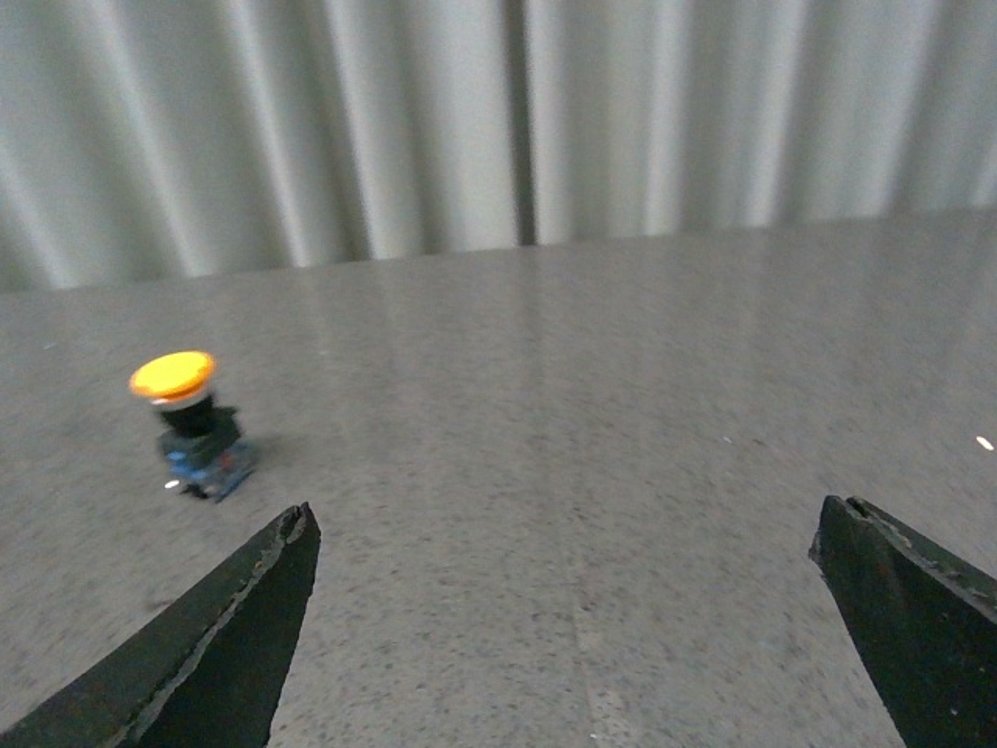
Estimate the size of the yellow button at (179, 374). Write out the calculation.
Real span ≈ 4.1 cm
Edges: (131, 390), (214, 363)
Apparent span = √((214 - 131)² + (390 - 363)²) = 87 px
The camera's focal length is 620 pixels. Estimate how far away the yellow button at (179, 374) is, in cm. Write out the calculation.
Depth = focal length × real span / apparent span = 620 × 4.1 / 87 = 29.2 cm
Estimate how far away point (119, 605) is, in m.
0.285
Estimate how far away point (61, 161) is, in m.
0.594
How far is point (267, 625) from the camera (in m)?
0.082
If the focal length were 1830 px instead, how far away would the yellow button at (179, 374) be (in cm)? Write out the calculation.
Depth = focal length × real span / apparent span = 1830 × 4.1 / 87 = 86.2 cm
